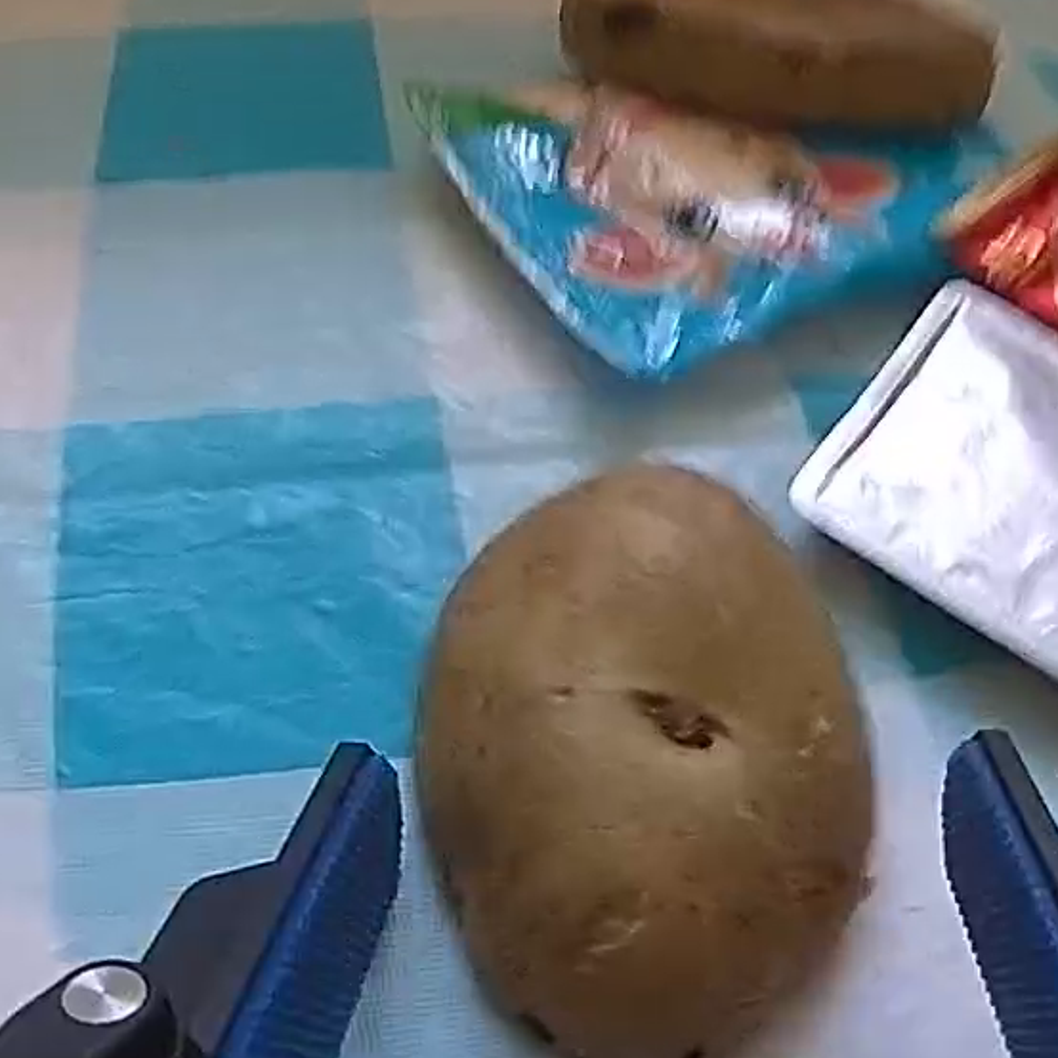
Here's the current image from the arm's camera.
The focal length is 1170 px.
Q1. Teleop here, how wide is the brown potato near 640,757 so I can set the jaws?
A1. 5.0 centimeters

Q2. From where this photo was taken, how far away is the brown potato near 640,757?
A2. 11.7 centimeters

